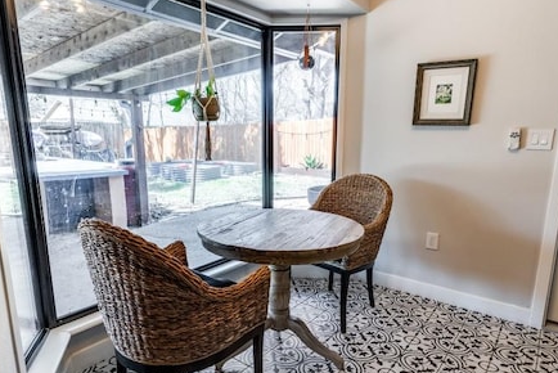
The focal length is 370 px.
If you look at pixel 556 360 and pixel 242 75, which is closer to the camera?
pixel 556 360

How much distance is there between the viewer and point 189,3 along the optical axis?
2274mm

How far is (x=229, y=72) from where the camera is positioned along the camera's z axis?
2.73m

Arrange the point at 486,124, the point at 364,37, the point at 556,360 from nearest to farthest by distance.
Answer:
the point at 556,360 → the point at 486,124 → the point at 364,37

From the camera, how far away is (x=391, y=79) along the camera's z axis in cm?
262

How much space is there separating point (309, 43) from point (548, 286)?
7.49 feet

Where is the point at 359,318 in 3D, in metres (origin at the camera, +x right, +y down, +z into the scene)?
(0.52, 0.86, 2.33)

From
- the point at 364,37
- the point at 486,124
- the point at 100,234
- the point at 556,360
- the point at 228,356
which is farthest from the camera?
the point at 364,37

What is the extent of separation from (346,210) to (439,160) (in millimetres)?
698

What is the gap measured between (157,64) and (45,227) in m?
1.17

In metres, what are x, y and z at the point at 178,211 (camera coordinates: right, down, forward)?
(-0.70, 0.18, 2.53)

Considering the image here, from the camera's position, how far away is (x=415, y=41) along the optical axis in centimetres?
250

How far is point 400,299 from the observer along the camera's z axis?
261cm

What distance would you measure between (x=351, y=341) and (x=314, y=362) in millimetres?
306

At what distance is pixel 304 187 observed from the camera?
122 inches

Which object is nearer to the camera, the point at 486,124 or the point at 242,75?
the point at 486,124

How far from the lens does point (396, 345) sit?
2033 mm

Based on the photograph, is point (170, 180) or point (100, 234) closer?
point (100, 234)

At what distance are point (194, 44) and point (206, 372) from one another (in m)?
2.00

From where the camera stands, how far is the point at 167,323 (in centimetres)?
118

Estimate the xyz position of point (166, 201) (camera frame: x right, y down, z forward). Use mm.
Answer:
(-752, 105, 2442)

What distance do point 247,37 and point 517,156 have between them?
1977mm

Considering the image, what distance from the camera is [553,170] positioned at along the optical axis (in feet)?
6.91
